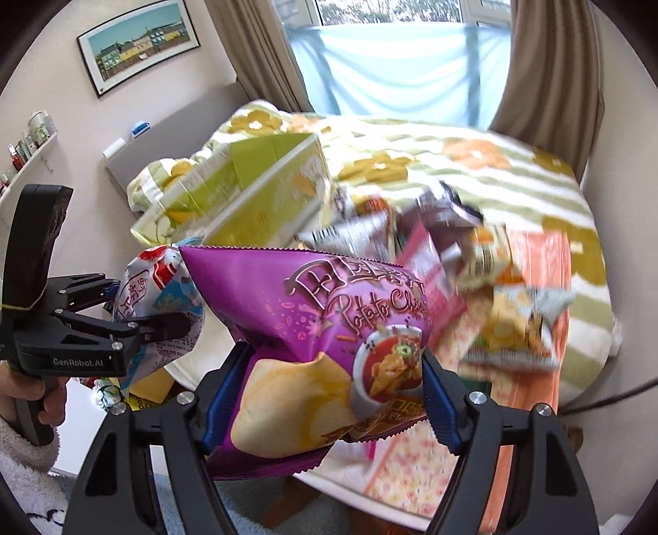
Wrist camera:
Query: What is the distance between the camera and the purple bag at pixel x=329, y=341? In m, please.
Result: 0.076
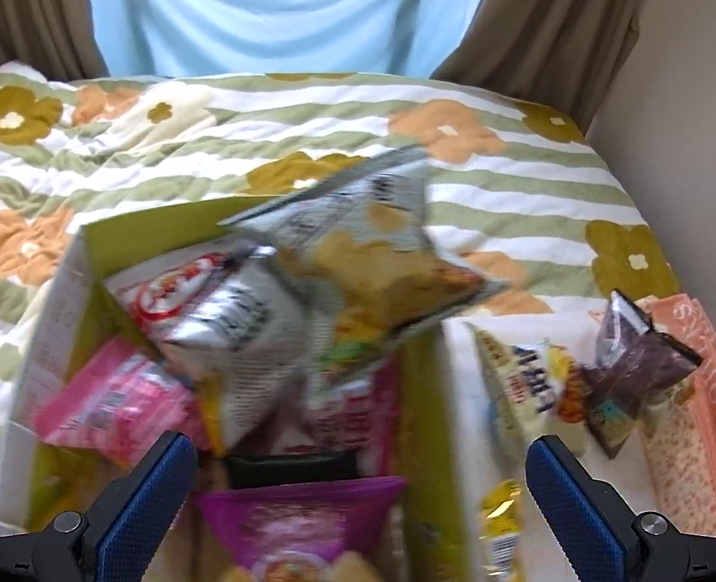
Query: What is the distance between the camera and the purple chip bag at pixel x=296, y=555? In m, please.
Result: 0.172
